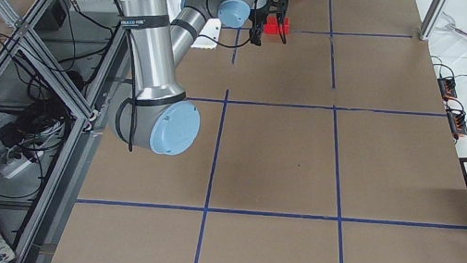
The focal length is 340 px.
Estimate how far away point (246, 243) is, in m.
0.97
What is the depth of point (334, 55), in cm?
139.6
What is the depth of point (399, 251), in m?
0.96
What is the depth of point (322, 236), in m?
0.98
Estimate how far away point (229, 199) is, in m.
1.04
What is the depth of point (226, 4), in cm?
88.1
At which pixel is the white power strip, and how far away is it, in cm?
(16, 167), 188.2 cm
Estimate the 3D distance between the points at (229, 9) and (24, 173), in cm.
170.5
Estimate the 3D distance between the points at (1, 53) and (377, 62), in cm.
157.6
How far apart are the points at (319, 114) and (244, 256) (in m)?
0.54
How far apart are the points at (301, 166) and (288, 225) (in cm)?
19.6
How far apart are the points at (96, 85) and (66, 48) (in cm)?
50.5
